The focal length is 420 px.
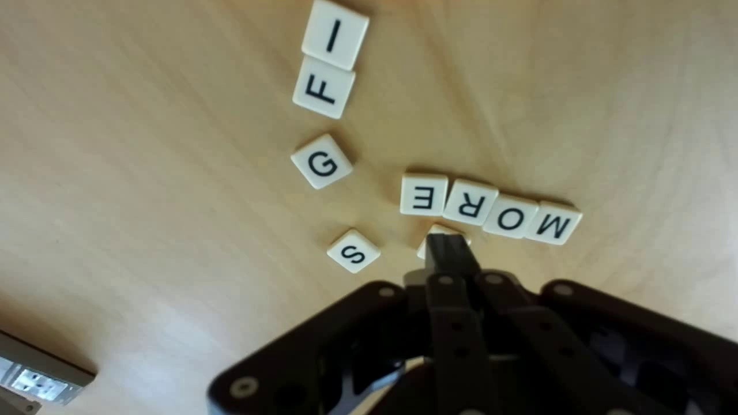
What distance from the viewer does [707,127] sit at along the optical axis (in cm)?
15.7

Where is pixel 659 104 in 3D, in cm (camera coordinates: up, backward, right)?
(3.9, -15.3, 10.4)

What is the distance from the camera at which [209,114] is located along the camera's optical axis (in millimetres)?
165

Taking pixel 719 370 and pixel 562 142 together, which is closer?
pixel 719 370

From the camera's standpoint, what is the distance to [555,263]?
0.651 ft

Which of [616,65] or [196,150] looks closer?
[616,65]

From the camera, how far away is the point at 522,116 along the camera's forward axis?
0.518 ft

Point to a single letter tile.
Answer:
(441,229)

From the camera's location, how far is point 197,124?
0.167 meters

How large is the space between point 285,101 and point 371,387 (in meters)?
0.105

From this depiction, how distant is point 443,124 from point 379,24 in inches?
1.70

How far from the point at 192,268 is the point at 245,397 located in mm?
147

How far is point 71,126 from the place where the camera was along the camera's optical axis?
0.562 ft

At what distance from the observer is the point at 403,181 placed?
6.80 inches

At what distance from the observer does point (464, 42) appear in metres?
0.144

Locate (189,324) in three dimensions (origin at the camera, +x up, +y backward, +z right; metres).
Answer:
(-0.064, -0.240, -0.103)

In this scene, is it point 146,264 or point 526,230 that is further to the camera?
point 146,264

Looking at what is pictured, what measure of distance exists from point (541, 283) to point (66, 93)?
22.0cm
